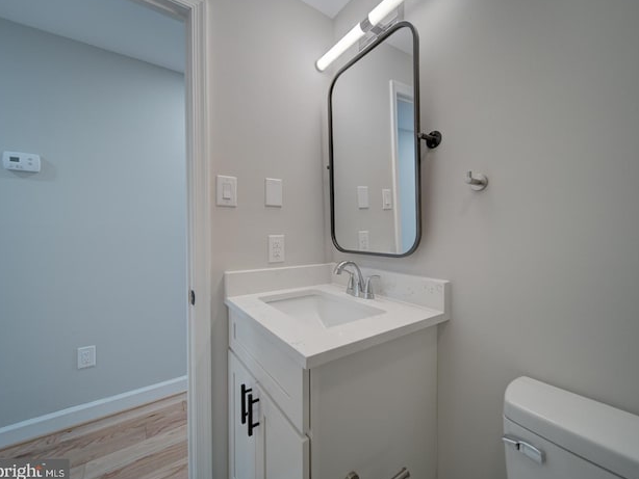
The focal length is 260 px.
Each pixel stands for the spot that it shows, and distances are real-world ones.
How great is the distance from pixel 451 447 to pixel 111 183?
218cm

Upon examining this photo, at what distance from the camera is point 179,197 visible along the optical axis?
6.22 ft

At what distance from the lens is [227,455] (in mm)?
1069

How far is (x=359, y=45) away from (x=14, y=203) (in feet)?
6.42

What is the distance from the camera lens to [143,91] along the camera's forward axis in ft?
5.69

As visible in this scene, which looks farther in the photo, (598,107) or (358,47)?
(358,47)

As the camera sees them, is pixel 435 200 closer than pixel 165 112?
Yes

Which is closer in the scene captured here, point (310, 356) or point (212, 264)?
point (310, 356)

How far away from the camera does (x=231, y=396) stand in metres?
1.03

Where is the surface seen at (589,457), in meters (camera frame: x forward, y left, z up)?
(0.46, -0.48, -0.39)

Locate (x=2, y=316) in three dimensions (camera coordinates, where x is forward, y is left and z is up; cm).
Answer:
(140, 168, -41)

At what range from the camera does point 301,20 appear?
48.5 inches

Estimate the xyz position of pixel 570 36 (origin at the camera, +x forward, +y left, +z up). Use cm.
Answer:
(59, -58, 47)

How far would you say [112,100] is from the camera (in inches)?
64.6

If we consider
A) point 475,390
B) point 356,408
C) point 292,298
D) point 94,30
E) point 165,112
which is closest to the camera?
point 356,408

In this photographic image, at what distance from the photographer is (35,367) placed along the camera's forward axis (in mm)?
1480

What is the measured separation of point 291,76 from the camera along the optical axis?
3.97 feet

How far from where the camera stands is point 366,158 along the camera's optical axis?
1116 millimetres

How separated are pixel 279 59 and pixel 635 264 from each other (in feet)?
4.47

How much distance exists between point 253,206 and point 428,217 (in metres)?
0.70

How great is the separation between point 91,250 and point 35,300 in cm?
36

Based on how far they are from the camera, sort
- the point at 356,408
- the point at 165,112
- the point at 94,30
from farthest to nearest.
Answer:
the point at 165,112
the point at 94,30
the point at 356,408

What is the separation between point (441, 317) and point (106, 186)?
199cm
